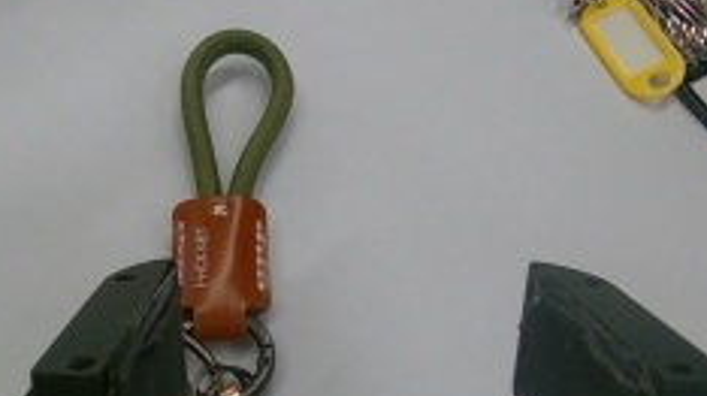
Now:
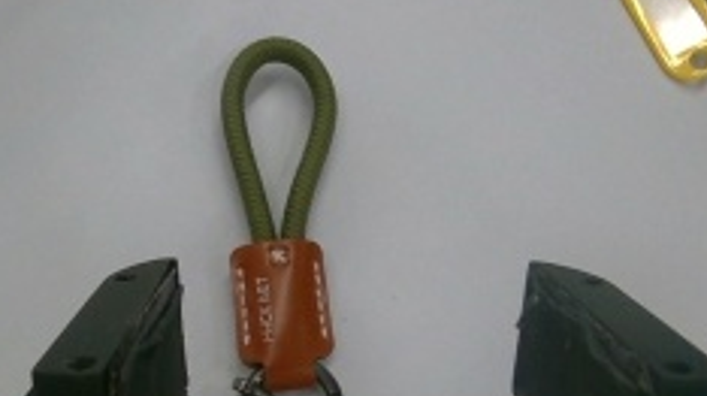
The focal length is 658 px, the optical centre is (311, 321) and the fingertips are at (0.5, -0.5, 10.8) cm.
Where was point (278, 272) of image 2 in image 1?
[218, 225]
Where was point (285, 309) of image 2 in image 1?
[221, 260]
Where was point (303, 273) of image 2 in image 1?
[244, 228]
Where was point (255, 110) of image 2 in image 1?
[216, 97]
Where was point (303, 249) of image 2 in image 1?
[246, 206]
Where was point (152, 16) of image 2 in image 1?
[128, 16]
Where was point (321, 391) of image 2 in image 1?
[254, 343]
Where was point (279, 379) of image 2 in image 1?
[210, 327]
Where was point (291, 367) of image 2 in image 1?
[223, 316]
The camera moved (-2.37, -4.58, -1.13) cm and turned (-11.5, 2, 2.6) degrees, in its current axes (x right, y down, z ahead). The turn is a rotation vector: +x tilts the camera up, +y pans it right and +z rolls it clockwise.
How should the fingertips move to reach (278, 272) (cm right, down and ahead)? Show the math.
Same point in image 1: (218, 225)
Lens distortion: small
With the camera's turn undone = (218, 225) rotated by (11.5, -2, -2.6) degrees = (181, 88)
Shift in y = 88 - 272 = -184 px
Pixels from centre = 88 - 321 = -233 px
Depth = (focal length * move down - pixels from centre * move ahead) / shift = (658 * (-4.58) - (-233) * (-1.13)) / (-184) = (-3013.64 - 263.29) / (-184) = -3276.93 / (-184) = 17.8 cm
Right of the camera = (x - centre x) * depth / focal length = (278 - 311) * 17.8 / 658 = -0.9 cm
Down from the camera = (y - centre y) * depth / focal length = (272 - 321) * 17.8 / 658 = -1.3 cm
From the fingertips = (right, down, depth) - fingertips = (-0.9, -1.3, 17.8) - (0.5, -0.5, 10.8) = (-1.4, -0.8, 7.0) cm
Between the fingers? no
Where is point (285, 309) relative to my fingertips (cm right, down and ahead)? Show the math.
Same point in image 1: (221, 260)
Lens distortion: small
With the camera's turn undone = (221, 260) rotated by (11.5, -2, -2.6) degrees = (187, 127)
Shift in y = 127 - 309 = -182 px
Pixels from centre = 127 - 321 = -194 px
Depth = (focal length * move down - pixels from centre * move ahead) / shift = (658 * (-4.58) - (-194) * (-1.13)) / (-182) = (-3013.64 - 219.22) / (-182) = -3232.86 / (-182) = 17.8 cm
Right of the camera = (x - centre x) * depth / focal length = (285 - 311) * 17.8 / 658 = -0.7 cm
Down from the camera = (y - centre y) * depth / focal length = (309 - 321) * 17.8 / 658 = -0.3 cm
From the fingertips = (right, down, depth) - fingertips = (-0.7, -0.3, 17.8) - (0.5, -0.5, 10.8) = (-1.2, 0.2, 7.0) cm
Between the fingers? no
